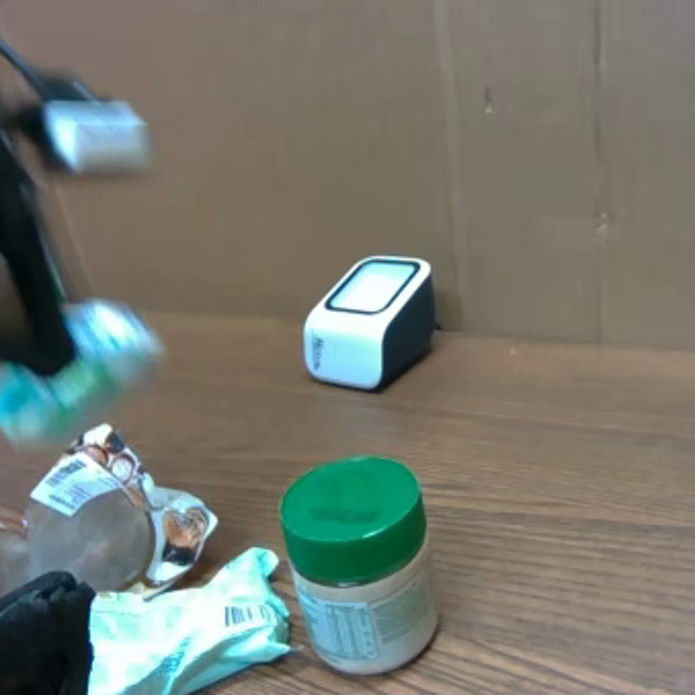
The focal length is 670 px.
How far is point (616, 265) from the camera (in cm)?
60.9
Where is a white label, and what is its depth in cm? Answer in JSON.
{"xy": [78, 480], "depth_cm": 40.9}
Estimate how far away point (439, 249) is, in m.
0.682
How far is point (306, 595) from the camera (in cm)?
30.2
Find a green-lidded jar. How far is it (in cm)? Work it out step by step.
Position in the image: (351, 505)
Edge pixels: (342, 459), (384, 670)
Apparent span = √((384 - 342)² + (670 - 459)²) = 215 px
Real span ≈ 10.1 cm
Depth = focal length × real span / apparent span = 670 × 10.1 / 215 = 31.5 cm
